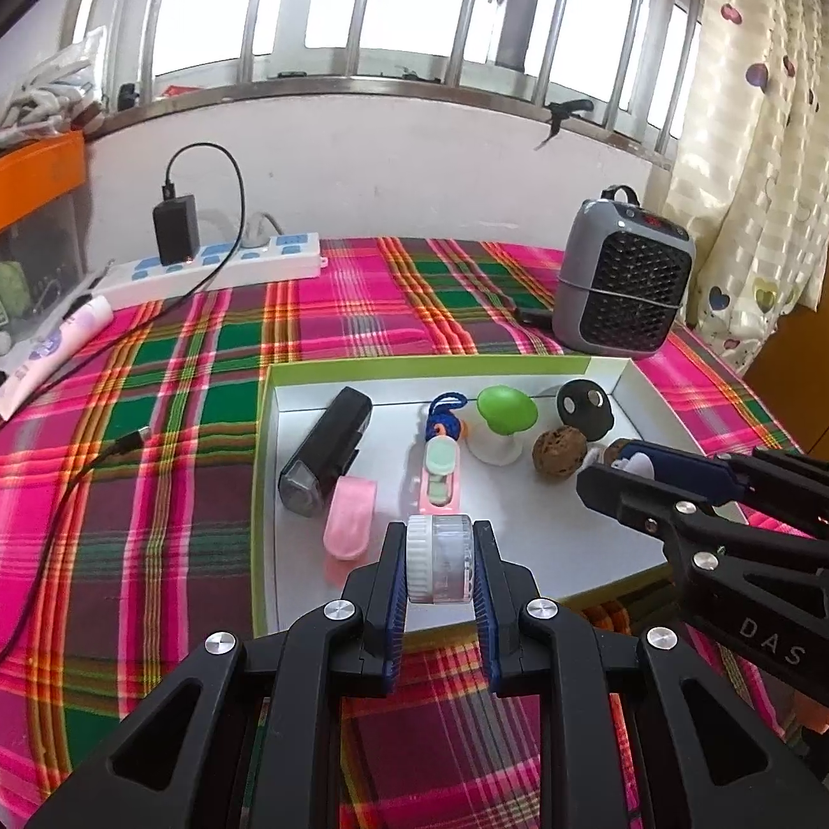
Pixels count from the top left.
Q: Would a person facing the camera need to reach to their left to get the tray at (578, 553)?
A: yes
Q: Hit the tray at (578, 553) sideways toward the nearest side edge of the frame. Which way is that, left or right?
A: right
